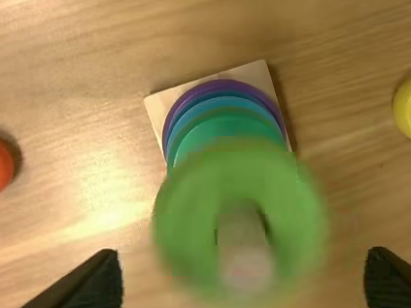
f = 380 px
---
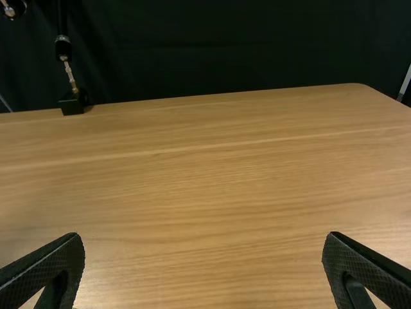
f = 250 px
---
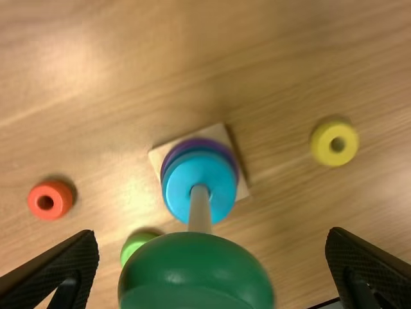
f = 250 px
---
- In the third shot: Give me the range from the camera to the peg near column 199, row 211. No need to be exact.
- 16 centimeters
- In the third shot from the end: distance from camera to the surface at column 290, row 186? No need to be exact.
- 12 centimeters
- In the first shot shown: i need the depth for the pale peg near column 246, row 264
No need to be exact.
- 9 centimeters
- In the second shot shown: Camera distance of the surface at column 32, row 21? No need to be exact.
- 58 centimeters
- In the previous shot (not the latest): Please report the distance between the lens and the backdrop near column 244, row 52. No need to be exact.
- 67 centimeters
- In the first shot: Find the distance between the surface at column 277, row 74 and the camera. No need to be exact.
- 26 centimeters
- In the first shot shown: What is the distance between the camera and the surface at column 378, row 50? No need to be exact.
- 26 centimeters
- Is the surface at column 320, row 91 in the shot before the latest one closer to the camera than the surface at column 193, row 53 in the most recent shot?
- No
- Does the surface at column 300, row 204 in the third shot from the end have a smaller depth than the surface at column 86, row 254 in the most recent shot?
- No
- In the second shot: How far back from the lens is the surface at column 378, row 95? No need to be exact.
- 57 centimeters
